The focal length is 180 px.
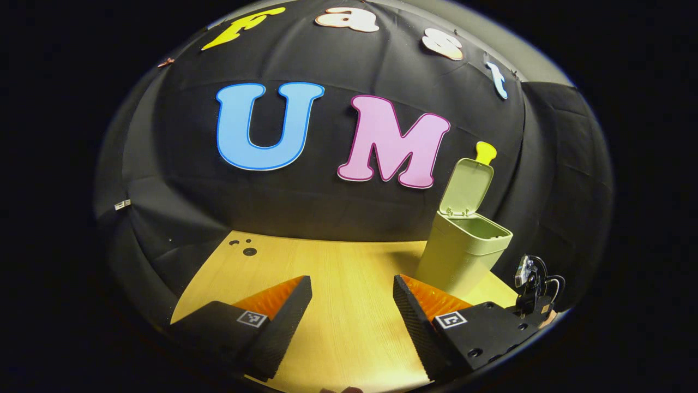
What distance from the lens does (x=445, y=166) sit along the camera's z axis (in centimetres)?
53.8

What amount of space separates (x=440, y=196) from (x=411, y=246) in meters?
0.283

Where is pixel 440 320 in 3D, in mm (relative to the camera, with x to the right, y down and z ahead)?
(48, 73, 62)

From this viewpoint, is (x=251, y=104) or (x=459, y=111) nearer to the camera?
(x=251, y=104)

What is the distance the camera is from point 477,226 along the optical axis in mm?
471

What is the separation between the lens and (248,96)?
1.111 ft

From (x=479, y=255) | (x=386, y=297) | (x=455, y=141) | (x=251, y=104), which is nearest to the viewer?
(x=479, y=255)

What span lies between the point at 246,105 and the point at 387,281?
736 mm

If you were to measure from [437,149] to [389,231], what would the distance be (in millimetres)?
391

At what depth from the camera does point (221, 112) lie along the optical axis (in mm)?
337

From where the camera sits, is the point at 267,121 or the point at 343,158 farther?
the point at 343,158

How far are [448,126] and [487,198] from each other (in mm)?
468

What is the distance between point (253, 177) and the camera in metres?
0.479

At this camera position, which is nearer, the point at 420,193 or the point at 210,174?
the point at 210,174

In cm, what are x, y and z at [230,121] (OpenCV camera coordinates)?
(-33.4, -25.2, 35.8)

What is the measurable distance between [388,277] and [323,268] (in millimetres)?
222

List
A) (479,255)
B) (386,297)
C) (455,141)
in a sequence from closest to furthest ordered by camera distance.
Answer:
(479,255), (386,297), (455,141)

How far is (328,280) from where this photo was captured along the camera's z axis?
48.3 cm

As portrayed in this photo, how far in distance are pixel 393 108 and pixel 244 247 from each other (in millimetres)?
757

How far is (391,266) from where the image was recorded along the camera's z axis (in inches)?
22.83

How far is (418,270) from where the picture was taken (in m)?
0.505

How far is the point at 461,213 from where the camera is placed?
48.3 cm

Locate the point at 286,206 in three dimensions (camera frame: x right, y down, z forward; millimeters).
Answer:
(-215, 24, 565)
